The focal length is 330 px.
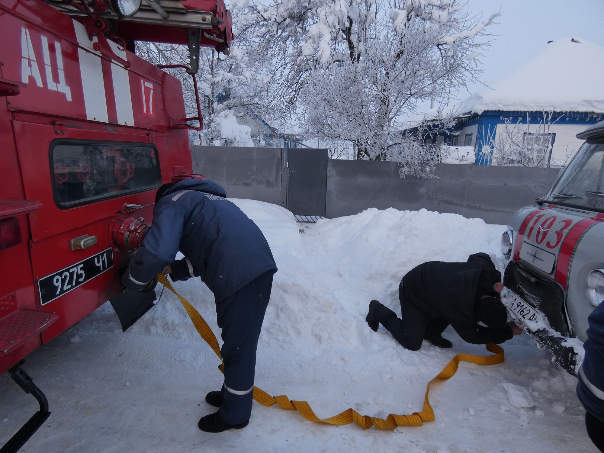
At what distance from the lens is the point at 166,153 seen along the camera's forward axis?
3.35 meters

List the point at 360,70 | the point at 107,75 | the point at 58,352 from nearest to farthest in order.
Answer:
the point at 107,75 < the point at 58,352 < the point at 360,70

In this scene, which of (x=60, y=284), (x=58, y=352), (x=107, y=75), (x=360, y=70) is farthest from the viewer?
(x=360, y=70)

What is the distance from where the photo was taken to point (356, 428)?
90.6 inches

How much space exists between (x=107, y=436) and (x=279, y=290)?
1988 millimetres

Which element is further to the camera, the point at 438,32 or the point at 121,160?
the point at 438,32

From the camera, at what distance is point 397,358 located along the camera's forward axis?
3076 mm

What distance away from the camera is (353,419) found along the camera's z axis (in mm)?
2318

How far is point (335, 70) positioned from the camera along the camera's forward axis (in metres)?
8.33

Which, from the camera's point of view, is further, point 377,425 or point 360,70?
point 360,70

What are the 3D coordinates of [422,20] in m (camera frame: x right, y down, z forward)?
(3.11, -5.32, 8.61)

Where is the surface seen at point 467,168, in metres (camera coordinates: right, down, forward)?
(4.08, -1.44, 8.25)

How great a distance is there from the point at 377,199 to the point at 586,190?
605 centimetres

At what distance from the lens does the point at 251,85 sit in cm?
1320

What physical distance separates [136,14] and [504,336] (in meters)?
4.05

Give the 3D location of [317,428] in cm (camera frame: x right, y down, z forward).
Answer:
(11, 138, 230)

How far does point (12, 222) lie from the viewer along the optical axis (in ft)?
5.47

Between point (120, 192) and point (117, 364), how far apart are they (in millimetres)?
1495

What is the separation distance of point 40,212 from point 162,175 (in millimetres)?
1483

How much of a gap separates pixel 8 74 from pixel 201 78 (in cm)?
1221

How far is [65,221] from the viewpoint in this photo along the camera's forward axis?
6.76 ft

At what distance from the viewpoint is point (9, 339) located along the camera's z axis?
59.3 inches

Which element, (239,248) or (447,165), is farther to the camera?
(447,165)
